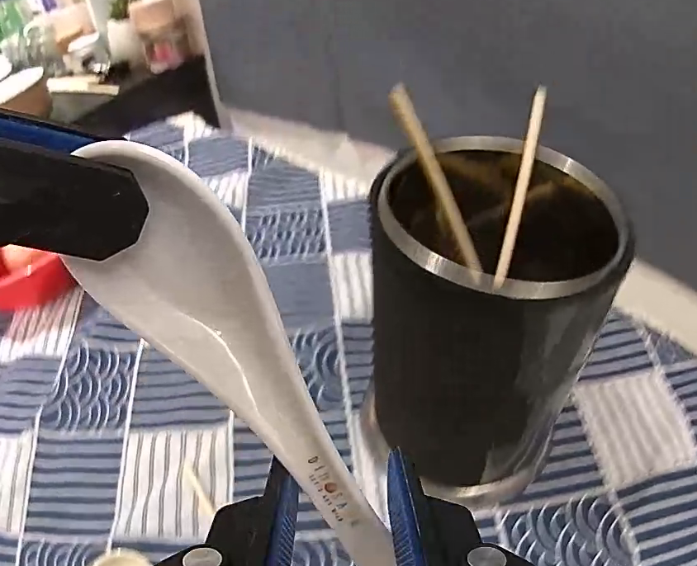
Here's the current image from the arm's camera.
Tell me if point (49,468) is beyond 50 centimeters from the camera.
No
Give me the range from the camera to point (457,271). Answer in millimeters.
164
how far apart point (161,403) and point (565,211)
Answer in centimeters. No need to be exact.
27
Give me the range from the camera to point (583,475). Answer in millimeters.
265
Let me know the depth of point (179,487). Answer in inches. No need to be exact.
11
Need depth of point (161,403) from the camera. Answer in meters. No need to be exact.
0.32
